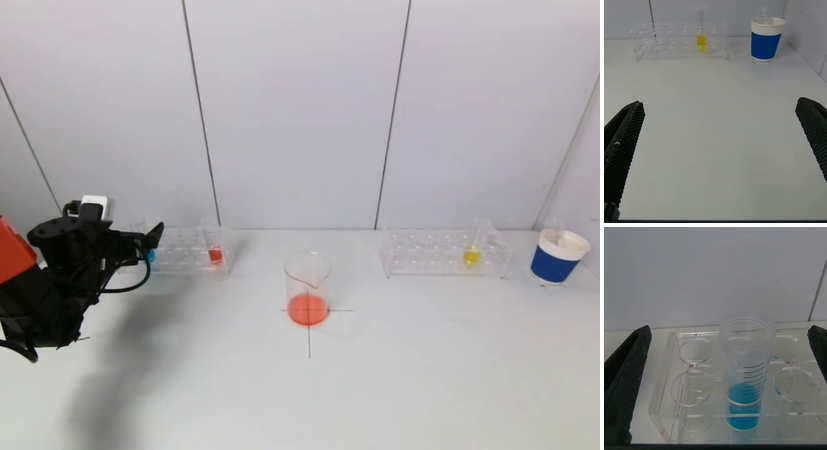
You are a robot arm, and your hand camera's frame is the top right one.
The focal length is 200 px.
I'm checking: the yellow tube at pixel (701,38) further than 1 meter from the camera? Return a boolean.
False
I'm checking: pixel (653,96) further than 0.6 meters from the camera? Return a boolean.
False
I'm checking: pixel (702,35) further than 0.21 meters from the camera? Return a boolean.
True
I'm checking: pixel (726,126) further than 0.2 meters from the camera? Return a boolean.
True
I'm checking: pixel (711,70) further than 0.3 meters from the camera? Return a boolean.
True
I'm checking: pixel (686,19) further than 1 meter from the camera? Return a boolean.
False
